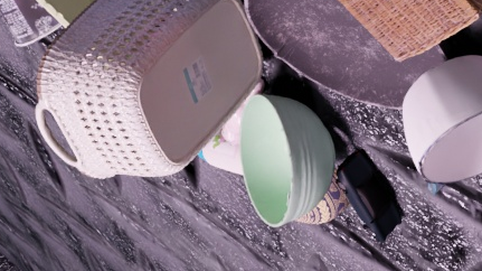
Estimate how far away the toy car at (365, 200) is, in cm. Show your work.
Endpoints: (346, 157), (394, 229)
Real span: about 9.8 cm
Span in the image = sqrt((394 - 346)^2 + (229 - 157)^2) = 87 px
Focal length: about 1030 px
Distance from the camera = focal length * real span / span in the image = 1030 * 9.8 / 87 = 116.0 cm
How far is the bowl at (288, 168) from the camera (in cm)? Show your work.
Endpoints: (280, 96), (280, 226)
Real span: about 14.9 cm
Span in the image = 226 - 96 = 130 px
Distance from the camera = focal length * real span / span in the image = 1030 * 14.9 / 130 = 118.1 cm
